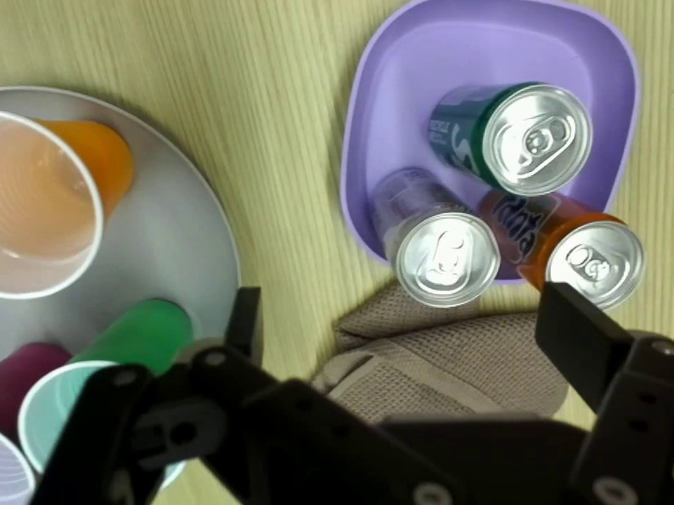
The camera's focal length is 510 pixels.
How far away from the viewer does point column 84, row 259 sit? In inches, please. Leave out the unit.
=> 10
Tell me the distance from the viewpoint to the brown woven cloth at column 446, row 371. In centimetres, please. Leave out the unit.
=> 39
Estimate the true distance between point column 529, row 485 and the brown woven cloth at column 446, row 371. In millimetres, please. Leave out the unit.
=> 318
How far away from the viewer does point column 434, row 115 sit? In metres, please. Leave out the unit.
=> 0.35
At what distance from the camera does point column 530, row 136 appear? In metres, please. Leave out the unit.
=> 0.26
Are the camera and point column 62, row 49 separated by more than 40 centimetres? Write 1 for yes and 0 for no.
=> 0
